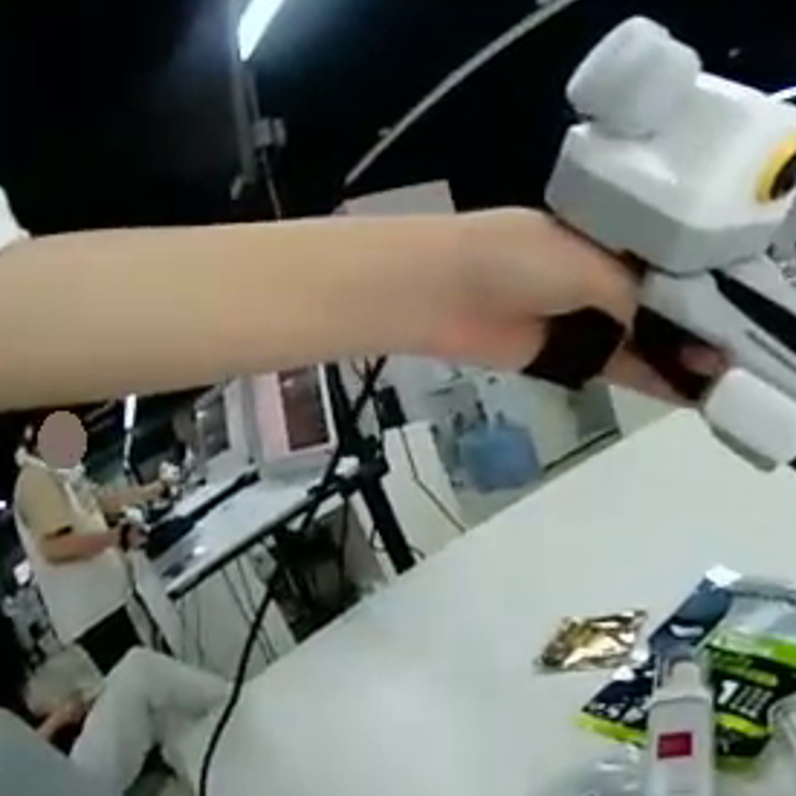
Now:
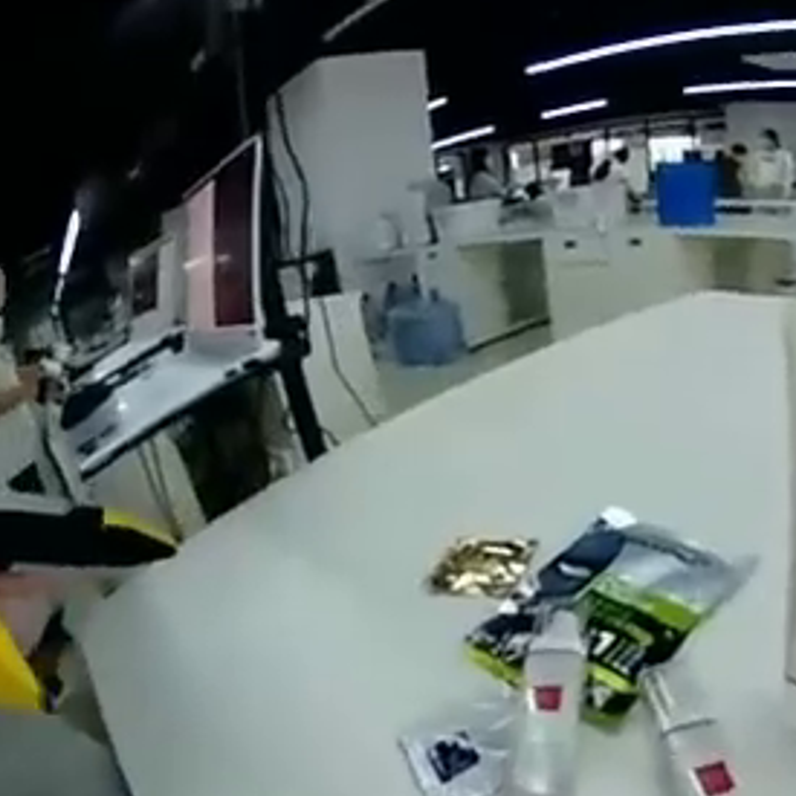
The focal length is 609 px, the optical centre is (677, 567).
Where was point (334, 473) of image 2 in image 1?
[426, 578]
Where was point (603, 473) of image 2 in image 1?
[697, 541]
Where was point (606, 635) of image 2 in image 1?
[729, 684]
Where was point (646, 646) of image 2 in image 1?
[772, 688]
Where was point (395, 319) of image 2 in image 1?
[466, 447]
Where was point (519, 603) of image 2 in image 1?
[634, 668]
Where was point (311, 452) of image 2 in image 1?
[400, 567]
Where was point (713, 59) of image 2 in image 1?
hidden
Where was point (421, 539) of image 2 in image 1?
[526, 626]
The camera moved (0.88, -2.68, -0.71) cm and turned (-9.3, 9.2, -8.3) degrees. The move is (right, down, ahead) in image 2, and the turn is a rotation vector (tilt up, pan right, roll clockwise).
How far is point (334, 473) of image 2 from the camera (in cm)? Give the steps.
Match in image 1: (426, 578)
Lens distortion: too large to triangulate
Estimated depth ≈ 54.1 cm
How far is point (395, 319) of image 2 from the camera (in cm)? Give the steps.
Match in image 1: (466, 447)
Lens distortion: too large to triangulate
Estimated depth ≈ 325.2 cm
